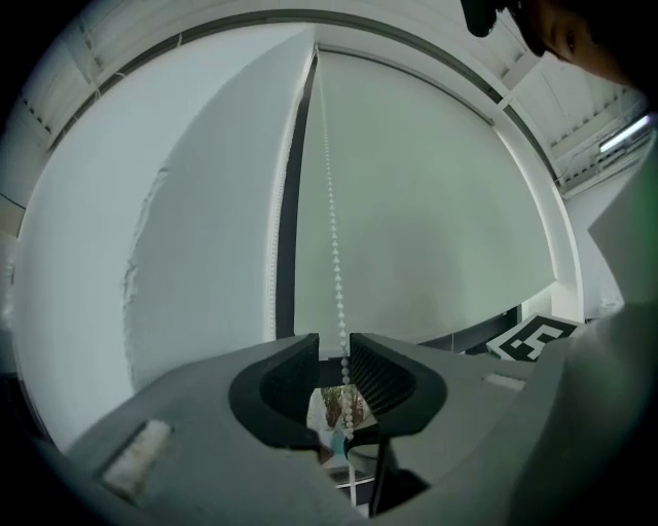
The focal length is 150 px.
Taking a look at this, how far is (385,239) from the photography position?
0.785ft

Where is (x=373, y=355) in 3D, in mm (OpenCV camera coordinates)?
(25, 55, 79)

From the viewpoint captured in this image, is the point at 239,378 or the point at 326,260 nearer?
the point at 239,378

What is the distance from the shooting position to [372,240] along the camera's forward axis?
23.8 centimetres

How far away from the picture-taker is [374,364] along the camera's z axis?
78 mm

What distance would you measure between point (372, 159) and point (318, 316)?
303mm

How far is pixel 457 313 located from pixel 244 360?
0.325 m

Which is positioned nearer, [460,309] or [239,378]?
[239,378]

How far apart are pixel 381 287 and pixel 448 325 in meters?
0.152

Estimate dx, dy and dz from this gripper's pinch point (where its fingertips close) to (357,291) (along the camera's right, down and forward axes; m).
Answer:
(0.031, -0.009, 0.110)

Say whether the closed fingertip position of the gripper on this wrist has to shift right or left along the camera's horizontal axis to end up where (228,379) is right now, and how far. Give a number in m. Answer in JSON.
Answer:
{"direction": "left", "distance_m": 0.051}

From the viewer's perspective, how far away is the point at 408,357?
0.220 feet

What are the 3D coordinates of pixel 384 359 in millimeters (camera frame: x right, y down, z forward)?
(28, 51, 71)

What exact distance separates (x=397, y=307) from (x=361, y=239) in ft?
0.389

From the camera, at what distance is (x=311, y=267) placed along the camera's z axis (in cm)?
22.2

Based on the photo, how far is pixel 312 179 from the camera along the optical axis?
0.253m

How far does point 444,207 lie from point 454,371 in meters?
0.323

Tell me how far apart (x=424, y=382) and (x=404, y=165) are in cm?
35.1

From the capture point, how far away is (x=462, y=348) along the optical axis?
331 millimetres

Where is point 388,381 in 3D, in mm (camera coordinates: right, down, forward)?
(30, 63, 66)

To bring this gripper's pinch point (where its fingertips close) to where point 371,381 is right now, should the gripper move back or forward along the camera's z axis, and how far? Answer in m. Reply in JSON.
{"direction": "back", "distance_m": 0.030}

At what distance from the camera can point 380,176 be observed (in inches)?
10.35

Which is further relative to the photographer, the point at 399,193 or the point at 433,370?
the point at 399,193

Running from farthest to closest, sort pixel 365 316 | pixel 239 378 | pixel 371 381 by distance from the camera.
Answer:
pixel 365 316, pixel 371 381, pixel 239 378

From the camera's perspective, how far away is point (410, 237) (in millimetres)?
244

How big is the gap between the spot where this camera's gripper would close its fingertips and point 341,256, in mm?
134

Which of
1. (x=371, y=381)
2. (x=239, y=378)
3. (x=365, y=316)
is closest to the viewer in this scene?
(x=239, y=378)
